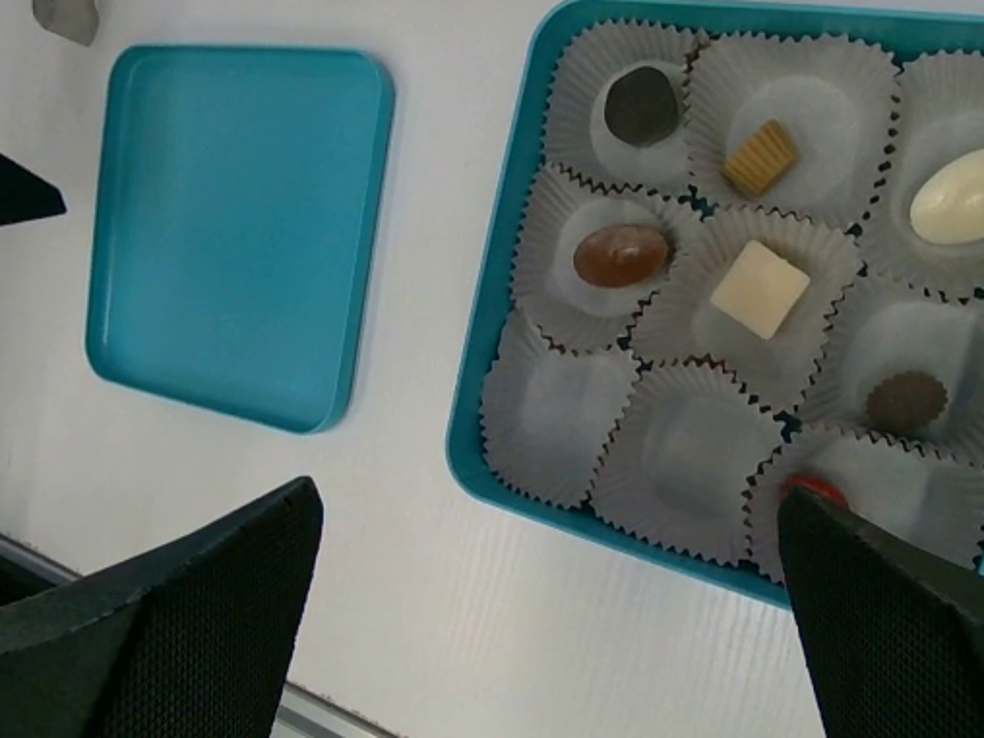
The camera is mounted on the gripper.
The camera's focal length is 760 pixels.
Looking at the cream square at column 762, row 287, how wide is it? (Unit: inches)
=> The cream square at column 762, row 287: about 1.0 in.
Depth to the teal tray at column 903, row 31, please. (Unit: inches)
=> About 9.2 in.
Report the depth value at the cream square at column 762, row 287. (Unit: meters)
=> The cream square at column 762, row 287 sits about 0.273 m away.
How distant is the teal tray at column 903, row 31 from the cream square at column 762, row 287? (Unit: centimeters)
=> I'd say 9.1 cm.
